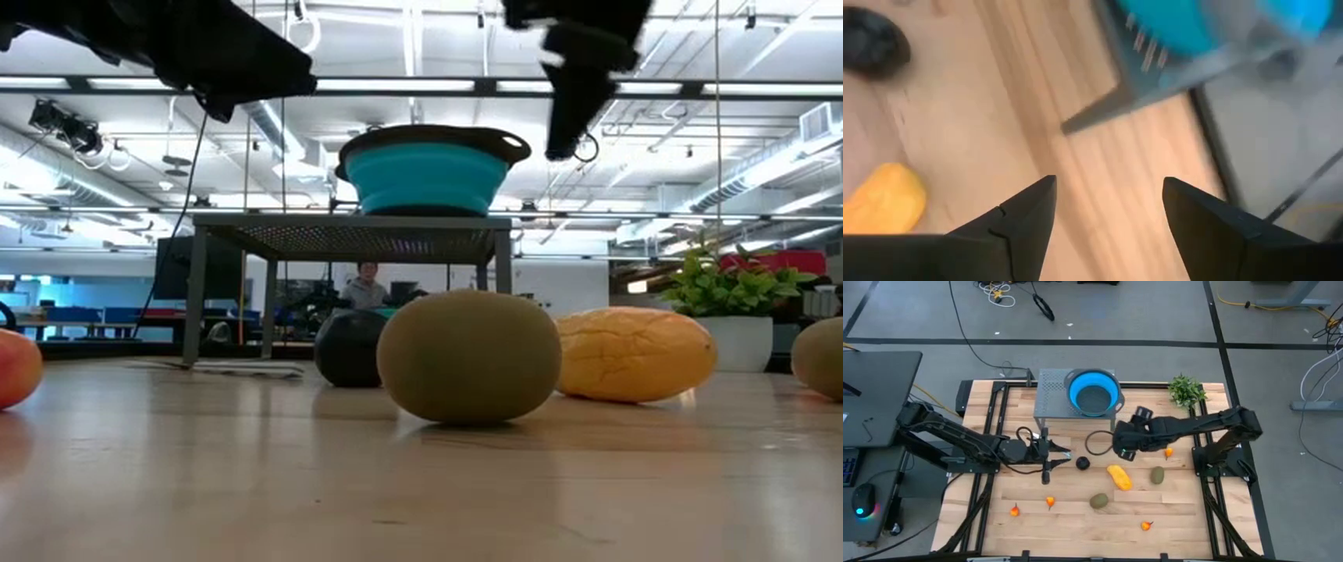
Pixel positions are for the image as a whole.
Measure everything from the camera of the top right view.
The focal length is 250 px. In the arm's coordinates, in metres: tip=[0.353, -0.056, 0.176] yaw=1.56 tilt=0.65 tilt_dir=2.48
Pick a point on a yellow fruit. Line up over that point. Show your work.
Yellow fruit: pixel (882, 198)
Going straight down, the gripper lands at: (1028, 181)
Error right in the image ≈ -0.119 m
Error up in the image ≈ -0.012 m
Image right, in the arm's axes = (cos(yaw), sin(yaw)) = (cos(1.56), sin(1.56)) = (0.011, 1.000)
Image up, in the arm's axes = (-sin(yaw), cos(yaw)) = (-1.000, 0.011)
Move = error right * image right + error up * image up = -0.119 * (0.011, 1.000) + (-0.012) * (-1.000, 0.011) = (0.011, -0.119) m
Goal = tip + move = (0.353, -0.056) + (0.011, -0.119) = (0.364, -0.175) m
Distance to move = sqrt(0.011^2 + (-0.119)^2) = 0.120 m
Already lined up (within 0.02 m)? 0.120 >= 0.02, so no
